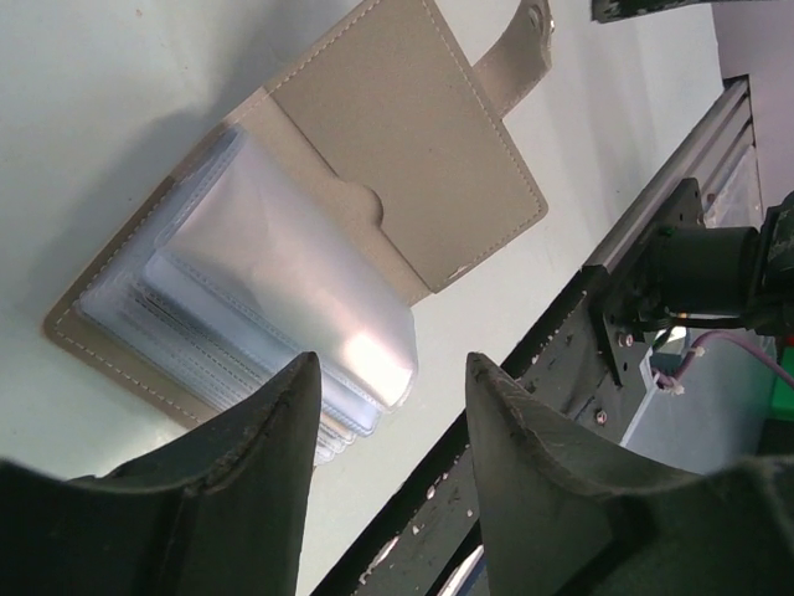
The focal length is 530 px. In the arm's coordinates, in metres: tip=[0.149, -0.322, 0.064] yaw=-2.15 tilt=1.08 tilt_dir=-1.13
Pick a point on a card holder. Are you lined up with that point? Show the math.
Card holder: at (374, 124)
Spot straight below the gripper: (332, 354)
Gap right in the image ~ 0.019 m
Gap up in the image ~ 0.076 m
Image right, in the arm's axes = (cos(yaw), sin(yaw)) = (cos(-2.15), sin(-2.15)) = (-0.547, -0.837)
Image up, in the arm's axes = (-sin(yaw), cos(yaw)) = (0.837, -0.547)
Move = gap right * image right + gap up * image up = 0.019 * (-0.547, -0.837) + 0.076 * (0.837, -0.547) = (0.053, -0.057) m
Target = tip + move = (0.149, -0.322) + (0.053, -0.057) = (0.202, -0.379) m
Distance to move = sqrt(0.053**2 + (-0.057)**2) = 0.078 m
Lined up (within 0.02 m)? 0.078 >= 0.02, so no
